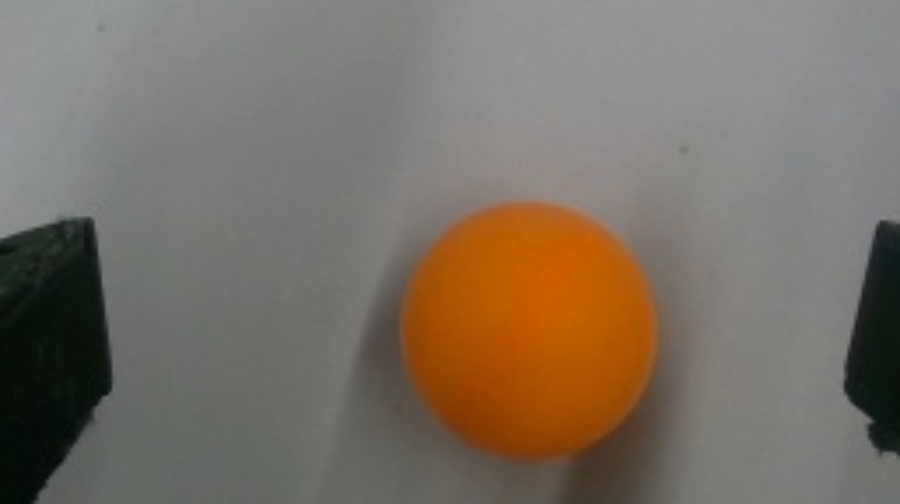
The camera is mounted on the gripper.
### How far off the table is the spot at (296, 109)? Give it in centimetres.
0.0

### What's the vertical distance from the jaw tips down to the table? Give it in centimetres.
3.6

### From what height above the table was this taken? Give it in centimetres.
14.9

